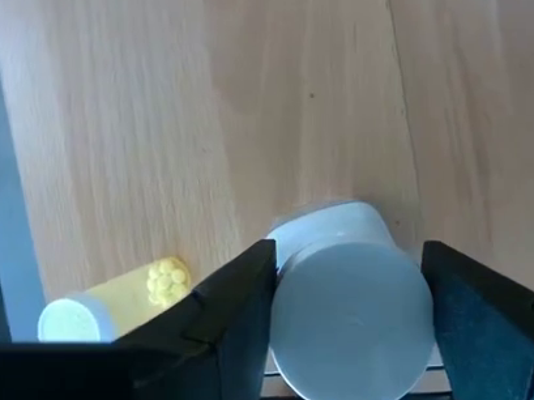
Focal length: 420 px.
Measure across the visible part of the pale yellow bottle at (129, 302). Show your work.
Real size ≈ 6.2 cm
Edges: (40, 338), (189, 279)
Size in the image = √((189 - 40)² + (338 - 279)²) = 160 px
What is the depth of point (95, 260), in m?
0.208
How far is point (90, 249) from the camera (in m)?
0.208
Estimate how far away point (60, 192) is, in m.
0.209
